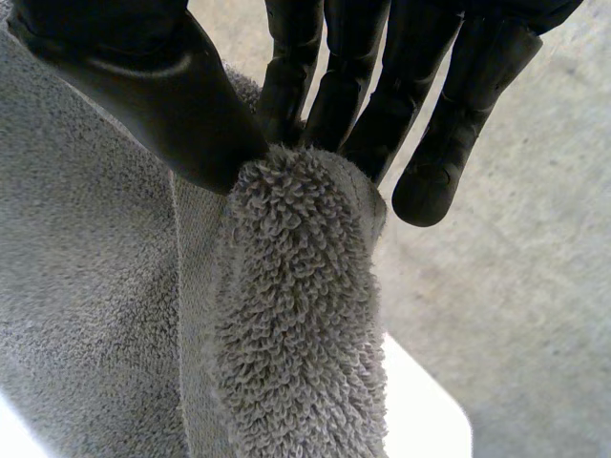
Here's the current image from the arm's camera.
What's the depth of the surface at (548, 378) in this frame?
67.4 cm
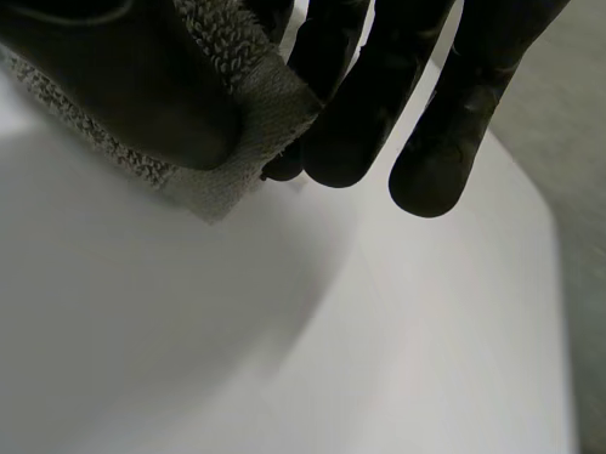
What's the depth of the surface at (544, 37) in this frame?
53.1 cm
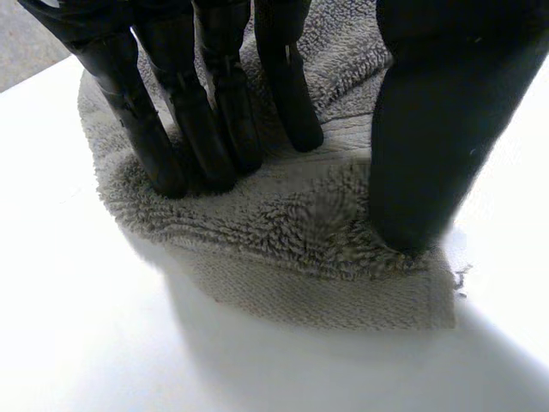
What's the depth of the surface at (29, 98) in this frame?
47.9 cm
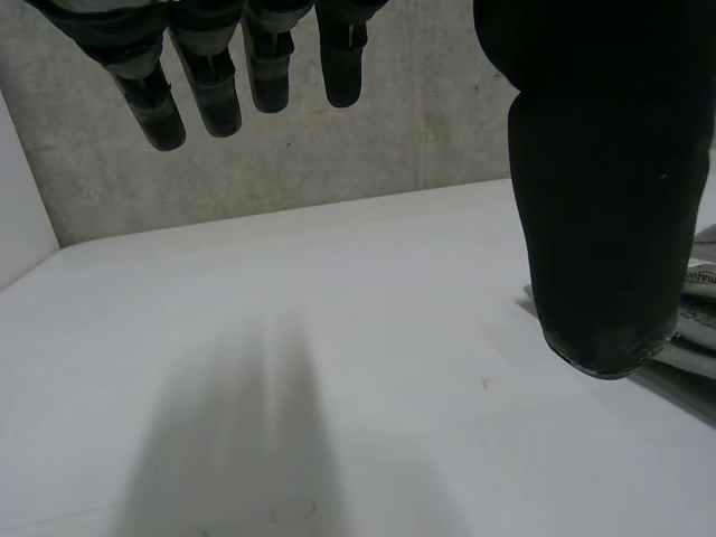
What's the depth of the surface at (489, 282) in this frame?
36.8 cm
